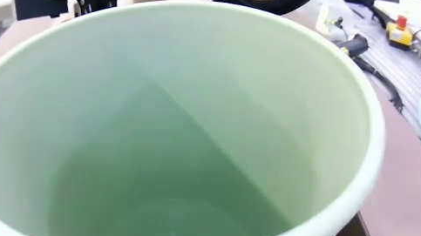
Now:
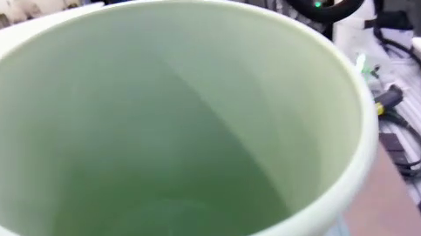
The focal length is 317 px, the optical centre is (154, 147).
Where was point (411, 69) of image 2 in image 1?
[374, 28]
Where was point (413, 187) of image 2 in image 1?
hidden
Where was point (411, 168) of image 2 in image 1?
hidden
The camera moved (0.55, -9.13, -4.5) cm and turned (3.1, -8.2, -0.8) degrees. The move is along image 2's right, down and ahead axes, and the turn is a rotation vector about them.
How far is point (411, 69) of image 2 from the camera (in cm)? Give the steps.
In image 1: (374, 28)
Lens distortion: too large to triangulate
Estimated depth ≈ 79.9 cm
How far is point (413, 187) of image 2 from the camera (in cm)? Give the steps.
In image 1: hidden, so can't triangulate
Estimated depth ≈ 47.3 cm
